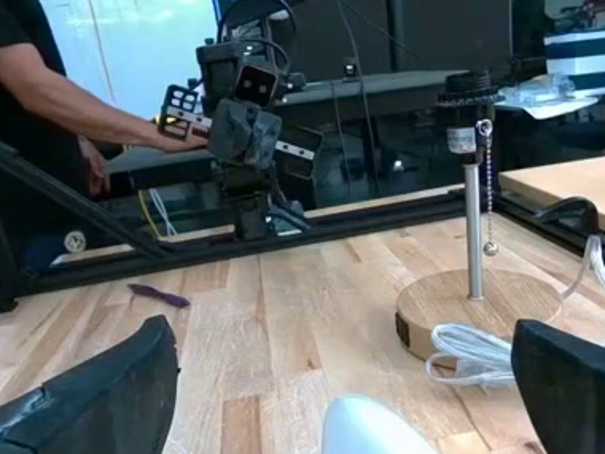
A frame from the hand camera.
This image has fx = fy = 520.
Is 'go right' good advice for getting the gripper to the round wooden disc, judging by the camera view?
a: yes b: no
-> a
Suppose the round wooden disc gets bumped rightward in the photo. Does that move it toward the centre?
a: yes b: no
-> b
